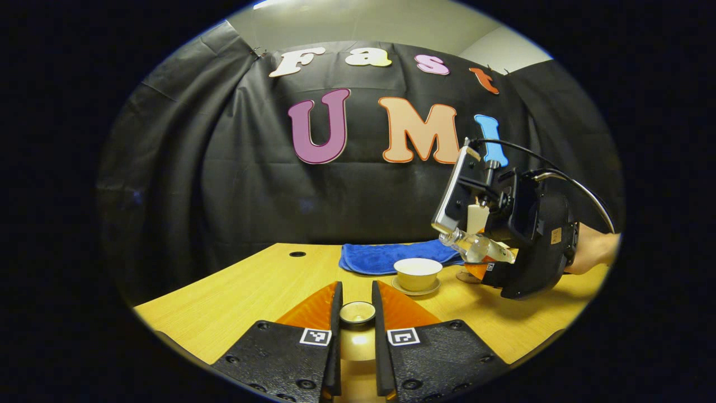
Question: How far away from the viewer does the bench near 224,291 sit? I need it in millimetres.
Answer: 217

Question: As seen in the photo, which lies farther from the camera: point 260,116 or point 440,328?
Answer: point 260,116

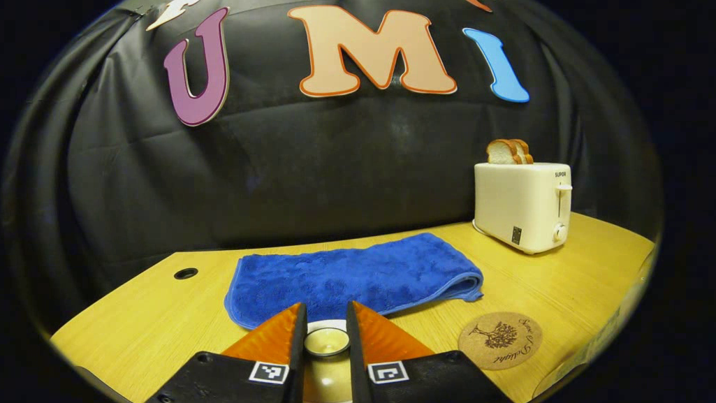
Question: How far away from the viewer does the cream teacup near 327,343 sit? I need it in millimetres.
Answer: 100

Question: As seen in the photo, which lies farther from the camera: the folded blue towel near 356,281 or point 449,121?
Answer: point 449,121

